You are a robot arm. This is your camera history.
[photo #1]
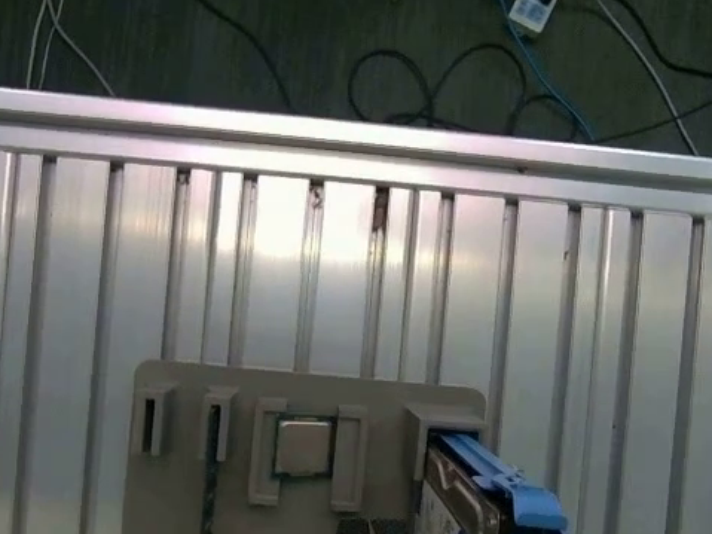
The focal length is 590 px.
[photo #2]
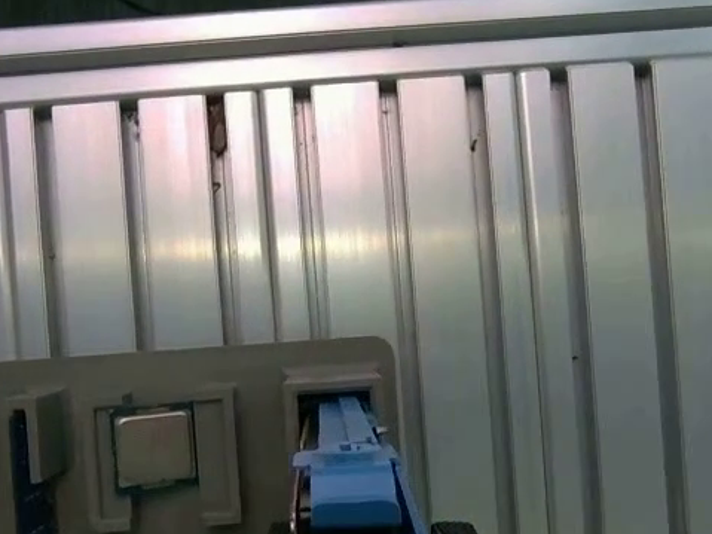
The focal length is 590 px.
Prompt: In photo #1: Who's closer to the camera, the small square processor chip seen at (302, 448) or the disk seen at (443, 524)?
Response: The disk.

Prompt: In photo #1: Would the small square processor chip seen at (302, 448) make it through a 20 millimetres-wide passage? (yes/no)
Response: No.

